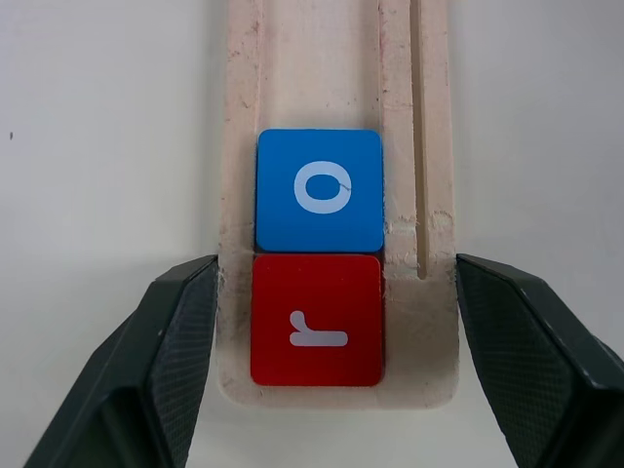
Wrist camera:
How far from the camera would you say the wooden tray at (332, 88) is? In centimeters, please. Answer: 10.8 centimeters.
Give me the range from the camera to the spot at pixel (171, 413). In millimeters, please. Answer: 65 millimeters.
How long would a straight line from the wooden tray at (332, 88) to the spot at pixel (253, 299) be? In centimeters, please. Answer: 6.2 centimeters.
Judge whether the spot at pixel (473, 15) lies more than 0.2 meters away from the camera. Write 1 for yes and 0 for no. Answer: 0
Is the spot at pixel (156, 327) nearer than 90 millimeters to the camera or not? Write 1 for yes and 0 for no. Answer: 1
